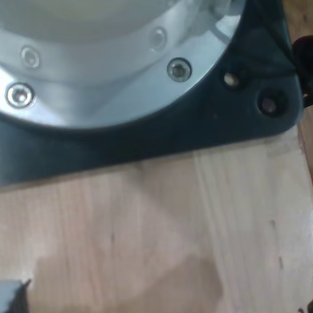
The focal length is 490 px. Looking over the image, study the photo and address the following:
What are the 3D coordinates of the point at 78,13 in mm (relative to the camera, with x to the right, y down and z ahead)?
(-19, -35, 123)

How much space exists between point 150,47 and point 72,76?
0.087 feet

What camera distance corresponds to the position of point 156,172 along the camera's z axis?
178mm

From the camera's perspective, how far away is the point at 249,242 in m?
0.177

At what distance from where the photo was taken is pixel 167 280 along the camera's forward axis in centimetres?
17.4

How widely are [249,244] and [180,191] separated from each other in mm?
32

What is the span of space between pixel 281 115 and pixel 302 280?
61 mm

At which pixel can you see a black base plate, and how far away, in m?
(125,134), 0.174 m

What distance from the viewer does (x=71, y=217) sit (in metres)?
0.175

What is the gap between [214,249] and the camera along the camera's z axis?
0.578 feet

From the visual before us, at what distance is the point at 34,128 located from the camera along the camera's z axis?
6.70 inches

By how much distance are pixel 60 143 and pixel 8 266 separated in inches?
1.80

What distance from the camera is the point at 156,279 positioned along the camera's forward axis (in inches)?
6.83

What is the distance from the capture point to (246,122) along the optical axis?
0.586ft

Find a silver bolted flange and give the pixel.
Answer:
(85, 38)

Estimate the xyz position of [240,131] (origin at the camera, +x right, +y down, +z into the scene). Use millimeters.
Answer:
(31, -9, 178)
